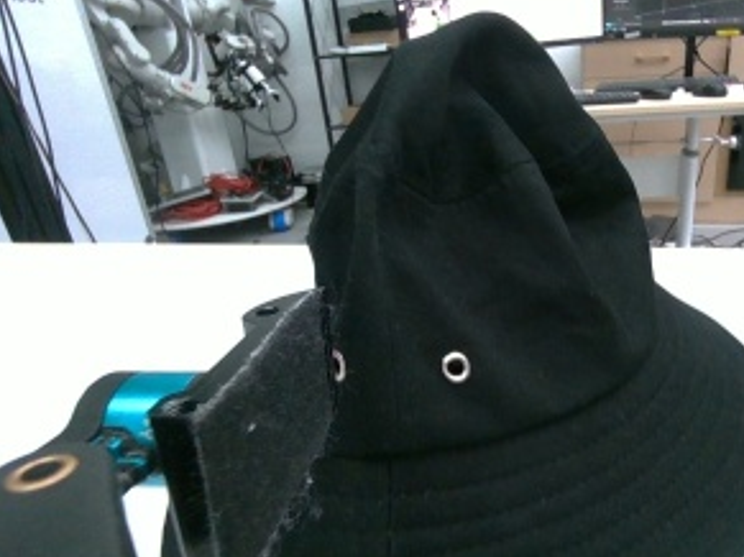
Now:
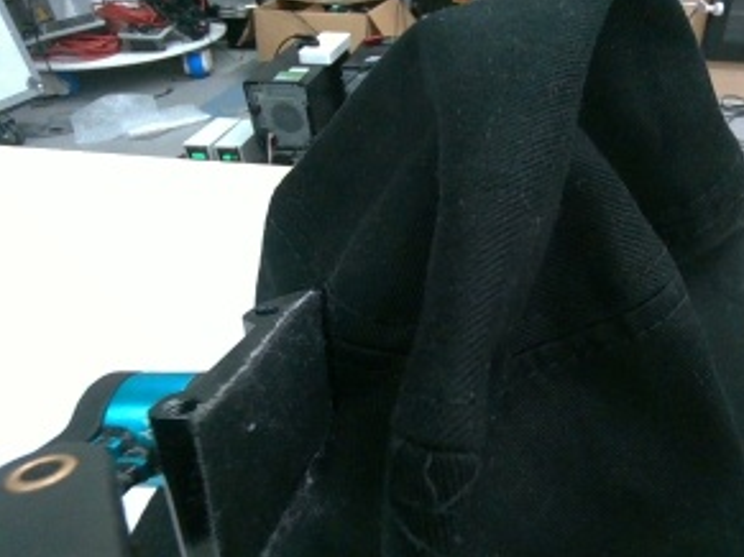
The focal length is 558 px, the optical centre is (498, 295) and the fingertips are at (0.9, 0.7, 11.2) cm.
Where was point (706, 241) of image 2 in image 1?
[573, 166]
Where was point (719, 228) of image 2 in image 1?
[581, 161]
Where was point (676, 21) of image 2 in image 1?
[536, 53]
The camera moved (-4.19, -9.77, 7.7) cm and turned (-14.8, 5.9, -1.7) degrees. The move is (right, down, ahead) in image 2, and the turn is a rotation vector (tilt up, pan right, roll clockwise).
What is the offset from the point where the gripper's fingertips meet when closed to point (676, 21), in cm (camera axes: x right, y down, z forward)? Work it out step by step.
Match in image 1: (536, 53)
Lens distortion: small
Without the rotation = (536, 53) rotated by (14.8, -5.9, 1.7) degrees = (490, -143)
Disparity in x = 490 - 676 = -186 px
Pixels from centre = 490 - 498 = -8 px
Depth = (focal length * move right - pixels from centre * move ahead) / disparity = (558 * (-4.19) - (-8) * 7.7) / (-186) = (-2338.02 - (-61.6)) / (-186) = -2276.42 / (-186) = 12.2 cm
Right of the camera = (x - centre x) * depth / focal length = (676 - 498) * 12.2 / 558 = 3.9 cm
Down from the camera = (y - centre y) * depth / focal length = (21 - 295) * 12.2 / 558 = -6.0 cm
From the fingertips = (right, down, depth) - fingertips = (3.9, -6.0, 12.2) - (0.9, 0.7, 11.2) = (3.0, -6.7, 1.0) cm
Between the fingers? no
